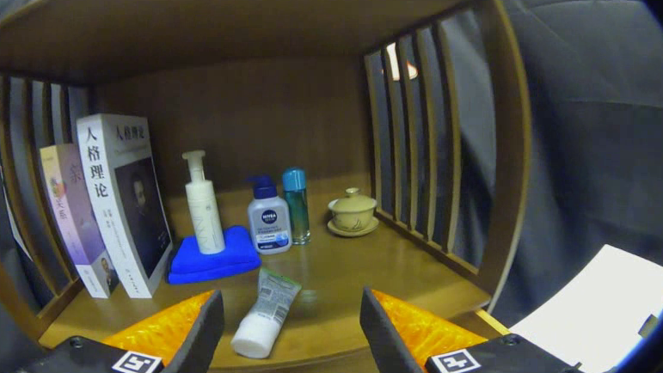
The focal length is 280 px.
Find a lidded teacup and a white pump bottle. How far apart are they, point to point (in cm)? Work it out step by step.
Lidded teacup: pixel (352, 211), depth ≈ 45.1 cm
White pump bottle: pixel (203, 204), depth ≈ 39.5 cm
Difference across the image ≈ 22.9 cm
Depth difference = 45.1 - 39.5 = 5.6 cm
Straight-line distance = sqrt(difference across the image^2 + depth difference^2) = sqrt(22.9^2 + 5.6^2) = 23.6 cm
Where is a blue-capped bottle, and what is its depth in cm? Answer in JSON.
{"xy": [267, 216], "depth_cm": 40.8}
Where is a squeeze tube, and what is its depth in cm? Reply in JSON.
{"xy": [266, 314], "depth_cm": 22.9}
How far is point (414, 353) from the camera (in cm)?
7.6
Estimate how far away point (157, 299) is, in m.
0.298
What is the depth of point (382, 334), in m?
0.100
